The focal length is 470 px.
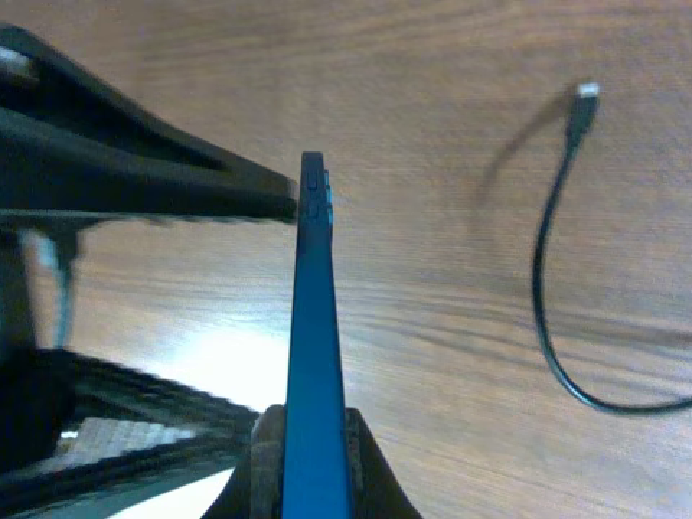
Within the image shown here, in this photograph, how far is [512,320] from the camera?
0.25 metres

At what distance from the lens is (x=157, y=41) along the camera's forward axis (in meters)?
0.33

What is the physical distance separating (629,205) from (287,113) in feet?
0.64

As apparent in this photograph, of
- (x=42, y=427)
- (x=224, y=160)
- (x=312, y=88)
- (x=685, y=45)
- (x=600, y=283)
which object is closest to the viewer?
(x=224, y=160)

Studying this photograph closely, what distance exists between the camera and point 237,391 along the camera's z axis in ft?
1.17

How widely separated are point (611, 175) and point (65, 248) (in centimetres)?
23.7

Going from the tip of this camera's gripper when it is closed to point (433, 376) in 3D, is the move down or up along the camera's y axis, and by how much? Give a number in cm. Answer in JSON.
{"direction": "down", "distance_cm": 3.5}

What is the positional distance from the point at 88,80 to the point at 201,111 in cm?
23.7

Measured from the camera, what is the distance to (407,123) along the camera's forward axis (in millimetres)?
259

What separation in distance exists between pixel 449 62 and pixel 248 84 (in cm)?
13.0

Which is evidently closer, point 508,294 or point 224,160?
point 224,160

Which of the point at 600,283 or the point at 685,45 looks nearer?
the point at 685,45

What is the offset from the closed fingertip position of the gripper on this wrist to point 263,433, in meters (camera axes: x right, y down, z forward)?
(-0.009, -0.006, -0.017)

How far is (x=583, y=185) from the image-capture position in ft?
0.75

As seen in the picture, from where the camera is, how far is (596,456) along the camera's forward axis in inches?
9.77

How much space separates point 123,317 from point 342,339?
8.53 inches

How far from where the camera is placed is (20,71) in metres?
0.09

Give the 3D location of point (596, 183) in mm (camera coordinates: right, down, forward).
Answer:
(118, -36, 225)

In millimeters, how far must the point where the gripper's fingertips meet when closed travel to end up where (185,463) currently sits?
49

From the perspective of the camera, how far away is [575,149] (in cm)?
22.6

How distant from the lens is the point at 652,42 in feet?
0.68

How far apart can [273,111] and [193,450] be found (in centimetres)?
22.5

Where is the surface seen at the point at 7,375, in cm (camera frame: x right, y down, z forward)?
(-9.9, 3.4, 13.1)

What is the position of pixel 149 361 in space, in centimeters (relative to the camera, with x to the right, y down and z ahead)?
(-17.1, 8.8, 39.7)

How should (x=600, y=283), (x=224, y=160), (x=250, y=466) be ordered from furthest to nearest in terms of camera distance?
(x=600, y=283) > (x=224, y=160) > (x=250, y=466)

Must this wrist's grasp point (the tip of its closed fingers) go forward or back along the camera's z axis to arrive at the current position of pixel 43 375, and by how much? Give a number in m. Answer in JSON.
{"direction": "forward", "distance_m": 0.044}

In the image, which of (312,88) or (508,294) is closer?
(508,294)
